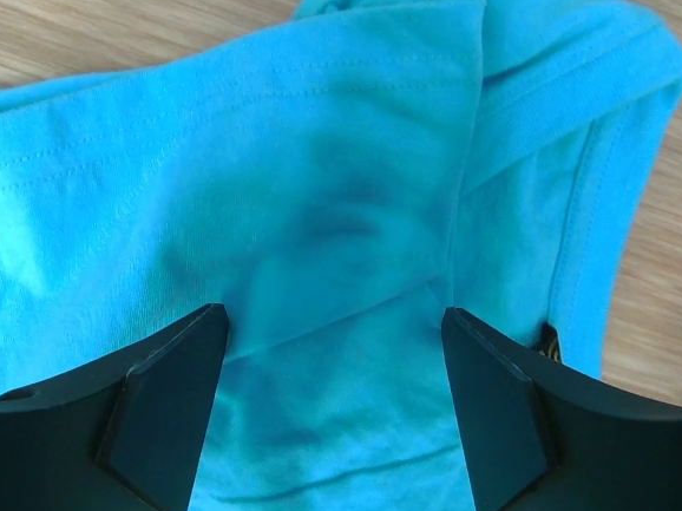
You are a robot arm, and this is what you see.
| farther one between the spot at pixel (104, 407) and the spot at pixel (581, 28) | The spot at pixel (581, 28). |
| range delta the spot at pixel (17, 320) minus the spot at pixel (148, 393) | 2 inches. |
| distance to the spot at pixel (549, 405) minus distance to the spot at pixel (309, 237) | -3 inches. |
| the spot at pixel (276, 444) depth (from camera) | 6 inches. |
